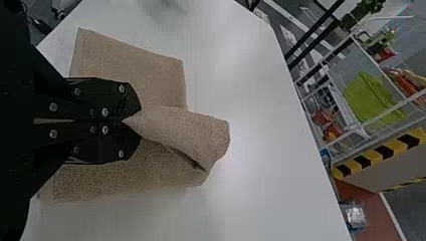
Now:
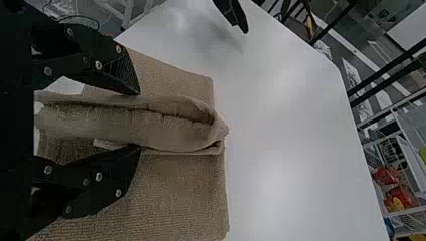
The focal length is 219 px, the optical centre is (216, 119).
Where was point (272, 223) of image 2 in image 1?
[232, 131]
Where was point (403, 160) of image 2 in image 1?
[334, 105]
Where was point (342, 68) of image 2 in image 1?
[279, 33]
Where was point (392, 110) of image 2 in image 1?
[321, 63]
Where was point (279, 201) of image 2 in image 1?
[235, 118]
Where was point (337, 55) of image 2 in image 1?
[275, 22]
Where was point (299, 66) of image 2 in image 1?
[239, 26]
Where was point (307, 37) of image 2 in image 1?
[246, 5]
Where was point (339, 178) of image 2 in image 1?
[277, 104]
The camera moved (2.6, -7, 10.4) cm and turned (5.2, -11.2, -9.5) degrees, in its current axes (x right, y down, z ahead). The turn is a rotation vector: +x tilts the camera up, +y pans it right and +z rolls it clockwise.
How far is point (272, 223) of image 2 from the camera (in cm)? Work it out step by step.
Same point in image 1: (232, 131)
Lens distortion: small
With the camera's turn undone = (232, 131) rotated by (-5.2, 11.2, 9.5) degrees = (272, 158)
Disparity in y = 158 - 223 = -65 px
Pixels from centre = 158 - 119 = 39 px
Depth = (focal length * move down - pixels from centre * move ahead) / disparity = (219 * (-7) - 39 * 10.4) / (-65) = (-1533 - 405.6) / (-65) = -1938.6 / (-65) = 29.8 cm
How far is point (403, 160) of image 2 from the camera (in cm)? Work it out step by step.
Same point in image 1: (334, 105)
Lens distortion: small
With the camera's turn undone = (334, 105) rotated by (-5.2, 11.2, 9.5) degrees = (396, 151)
Disparity in y = 151 - 160 = -9 px, too small to triangulate
Depth ≈ 192.7 cm
